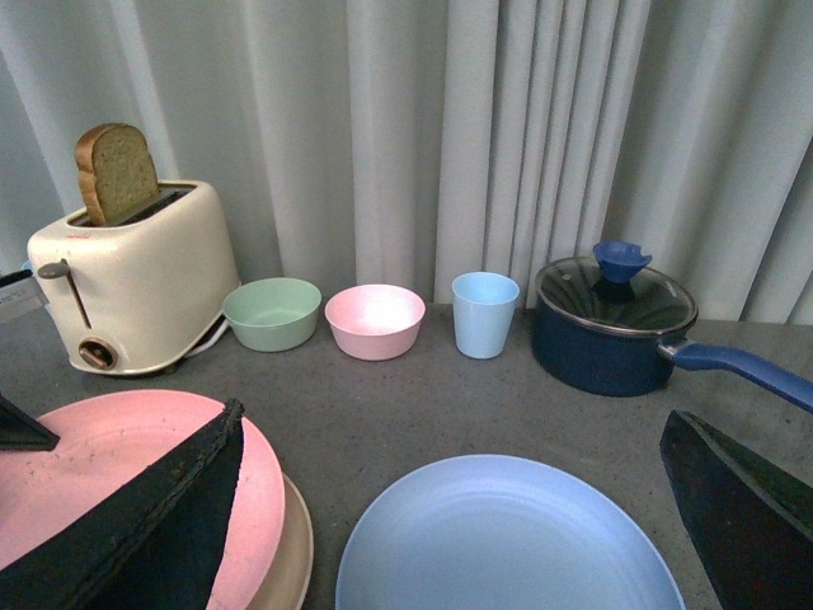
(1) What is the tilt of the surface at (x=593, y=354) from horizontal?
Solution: 87 degrees
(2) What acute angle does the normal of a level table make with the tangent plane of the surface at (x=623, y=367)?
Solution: 3 degrees
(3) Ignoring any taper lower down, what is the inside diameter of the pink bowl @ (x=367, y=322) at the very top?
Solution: 11 cm
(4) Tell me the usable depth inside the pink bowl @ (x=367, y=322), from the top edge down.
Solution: 4 cm
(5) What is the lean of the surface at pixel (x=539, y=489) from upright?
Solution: 52 degrees
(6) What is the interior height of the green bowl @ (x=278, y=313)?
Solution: 4 cm
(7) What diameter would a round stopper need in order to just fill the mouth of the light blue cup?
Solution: 7 cm
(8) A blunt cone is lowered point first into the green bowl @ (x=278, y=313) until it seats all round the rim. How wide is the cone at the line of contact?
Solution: 11 cm
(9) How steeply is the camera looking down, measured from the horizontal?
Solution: 30 degrees
